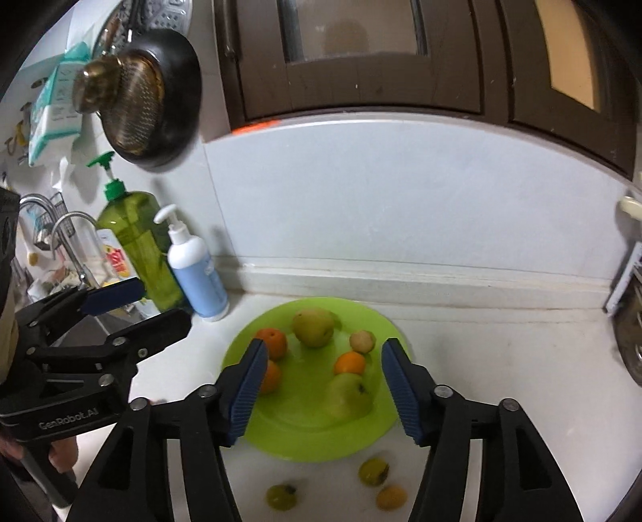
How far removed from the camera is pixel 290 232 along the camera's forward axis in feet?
1.107

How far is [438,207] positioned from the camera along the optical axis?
0.267m

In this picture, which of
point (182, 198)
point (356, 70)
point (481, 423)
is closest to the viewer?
point (481, 423)

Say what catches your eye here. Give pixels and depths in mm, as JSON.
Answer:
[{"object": "green plate", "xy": [281, 434], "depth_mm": 210}, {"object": "small fruit", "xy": [362, 340], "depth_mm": 276}, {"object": "tabletop", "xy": [502, 361], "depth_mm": 247}]

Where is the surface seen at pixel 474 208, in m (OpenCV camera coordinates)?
(0.183, -0.083, 0.254)

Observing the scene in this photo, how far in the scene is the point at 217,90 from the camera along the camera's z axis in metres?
0.261

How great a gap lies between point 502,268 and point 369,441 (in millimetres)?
289

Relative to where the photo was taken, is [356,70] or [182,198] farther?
[182,198]

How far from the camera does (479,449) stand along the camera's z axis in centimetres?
17.1

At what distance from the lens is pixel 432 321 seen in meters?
0.320

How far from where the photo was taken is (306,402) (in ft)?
0.803

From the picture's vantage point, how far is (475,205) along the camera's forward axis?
0.251 meters

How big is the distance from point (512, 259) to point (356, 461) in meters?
0.325

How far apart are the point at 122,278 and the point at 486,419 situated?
1.411 ft

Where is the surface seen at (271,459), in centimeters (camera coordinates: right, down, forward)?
(-5.4, 18.6, 19.8)

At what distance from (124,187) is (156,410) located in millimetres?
344

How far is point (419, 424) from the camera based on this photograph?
0.217ft

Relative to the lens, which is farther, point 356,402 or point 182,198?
point 182,198
